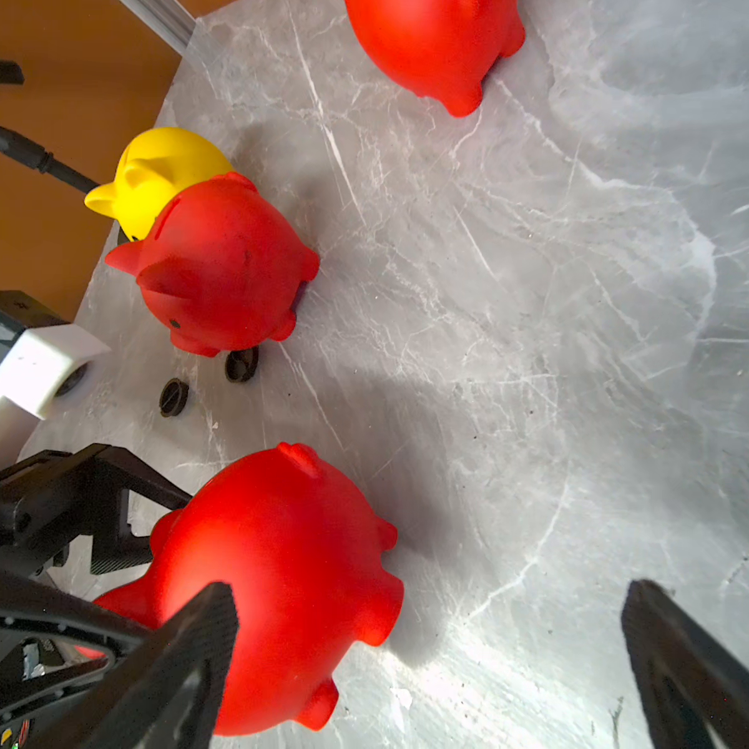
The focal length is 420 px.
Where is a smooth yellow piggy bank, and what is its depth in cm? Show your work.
Pixel: (169, 160)
Edge pixels: (104, 214), (204, 138)
Size in the image = √((204 - 104)² + (214 - 138)²) = 126 px
Physical size ≈ 10.5 cm
Distance = focal length × physical size / size in the image = 420 × 10.5 / 126 = 35.0 cm
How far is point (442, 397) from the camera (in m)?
0.258
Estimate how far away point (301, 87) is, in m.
0.438
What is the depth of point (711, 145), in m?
0.217
